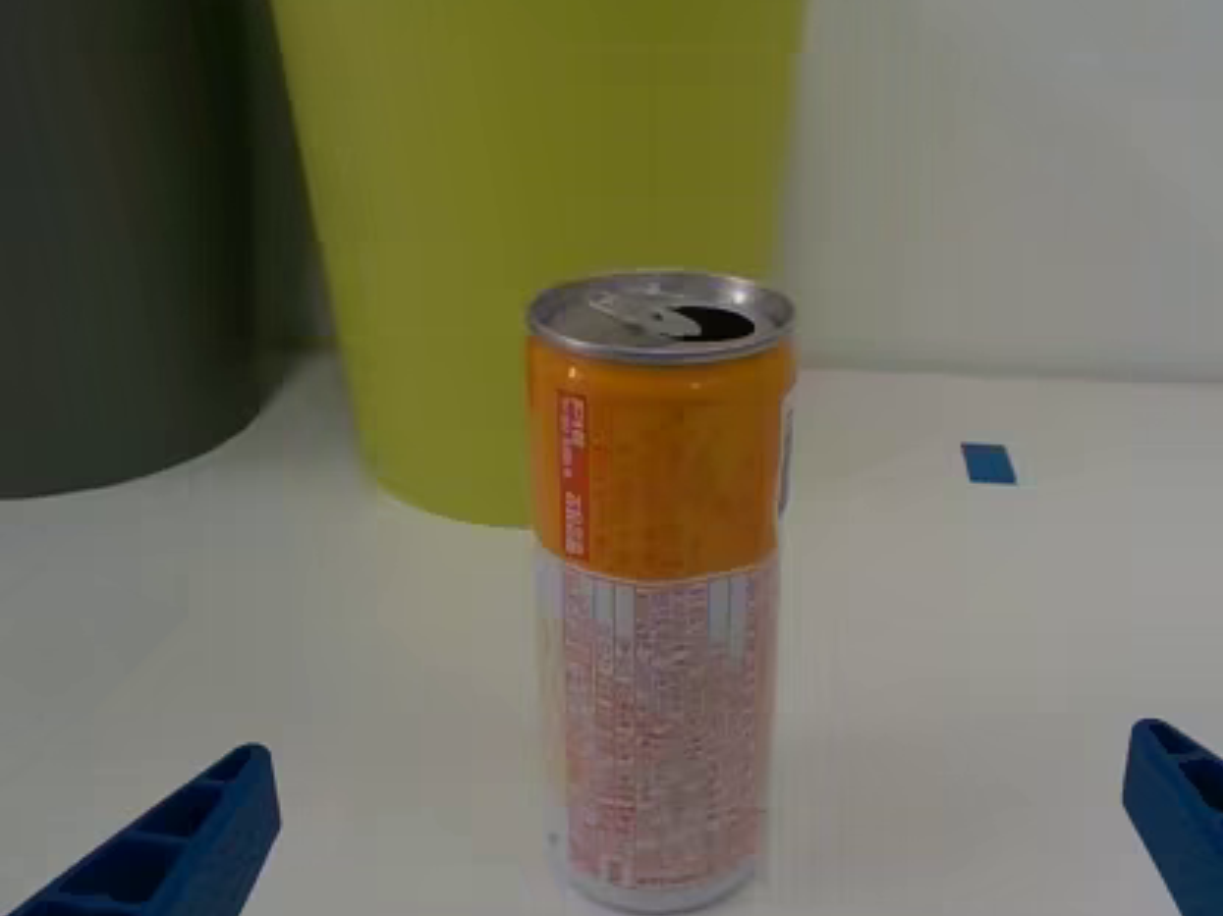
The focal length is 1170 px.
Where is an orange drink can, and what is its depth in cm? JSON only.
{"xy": [661, 446], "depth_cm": 20.4}
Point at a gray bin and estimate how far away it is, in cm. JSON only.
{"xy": [125, 151], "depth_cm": 39.9}
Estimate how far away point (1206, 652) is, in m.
0.35
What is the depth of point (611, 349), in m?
0.20
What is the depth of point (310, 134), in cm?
38.1
